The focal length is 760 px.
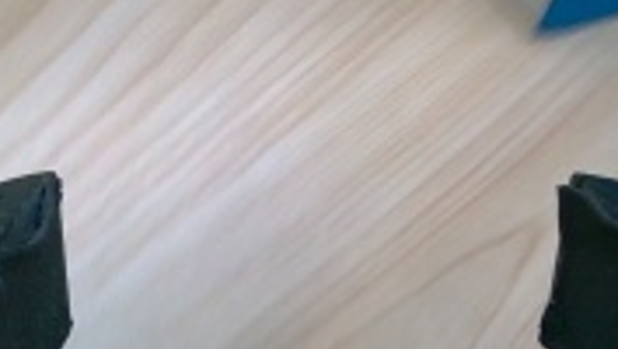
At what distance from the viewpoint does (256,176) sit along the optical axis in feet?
0.50

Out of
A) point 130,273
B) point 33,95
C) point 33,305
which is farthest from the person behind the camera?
point 33,95

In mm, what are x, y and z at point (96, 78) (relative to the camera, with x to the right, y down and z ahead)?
(-45, -20, 160)

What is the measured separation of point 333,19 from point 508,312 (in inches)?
3.11

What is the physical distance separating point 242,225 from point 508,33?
83 millimetres

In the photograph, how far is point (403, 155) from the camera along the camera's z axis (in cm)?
15.9

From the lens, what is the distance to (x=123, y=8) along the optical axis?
0.17m

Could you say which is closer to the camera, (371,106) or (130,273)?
(130,273)

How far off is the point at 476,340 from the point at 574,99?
0.07 metres

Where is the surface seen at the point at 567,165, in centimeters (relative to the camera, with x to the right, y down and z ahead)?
(5.4, -0.1, 16.4)

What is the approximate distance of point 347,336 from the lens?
0.440 ft

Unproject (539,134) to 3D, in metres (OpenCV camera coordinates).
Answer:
(0.049, -0.008, 0.168)

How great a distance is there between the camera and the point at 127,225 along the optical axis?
14.1cm

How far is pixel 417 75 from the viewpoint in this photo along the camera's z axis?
17.3 centimetres

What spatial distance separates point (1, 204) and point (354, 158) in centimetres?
8.0

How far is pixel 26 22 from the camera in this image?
16.6cm

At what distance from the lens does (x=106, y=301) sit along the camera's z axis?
5.17 inches

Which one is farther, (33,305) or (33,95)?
(33,95)

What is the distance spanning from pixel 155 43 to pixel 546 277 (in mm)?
95

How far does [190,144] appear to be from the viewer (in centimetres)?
15.4

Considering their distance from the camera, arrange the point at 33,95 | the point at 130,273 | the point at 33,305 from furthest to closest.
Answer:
the point at 33,95 → the point at 130,273 → the point at 33,305
